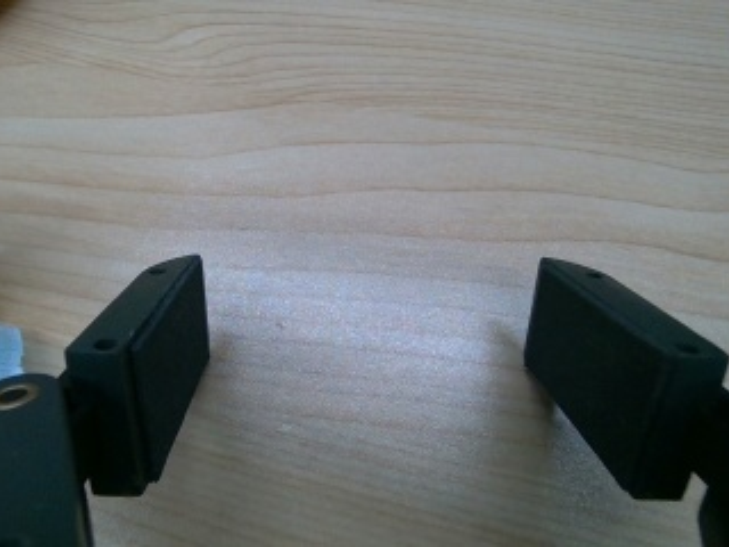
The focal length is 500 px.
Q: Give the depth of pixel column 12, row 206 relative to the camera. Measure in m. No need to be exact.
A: 0.12 metres
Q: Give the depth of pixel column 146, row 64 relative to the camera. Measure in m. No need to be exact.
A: 0.14 metres
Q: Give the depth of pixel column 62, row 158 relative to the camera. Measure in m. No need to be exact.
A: 0.13 metres
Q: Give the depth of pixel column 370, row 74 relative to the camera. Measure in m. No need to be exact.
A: 0.15 metres
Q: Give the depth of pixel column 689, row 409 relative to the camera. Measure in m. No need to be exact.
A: 0.07 metres
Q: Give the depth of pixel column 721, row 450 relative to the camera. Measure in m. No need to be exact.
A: 0.06 metres
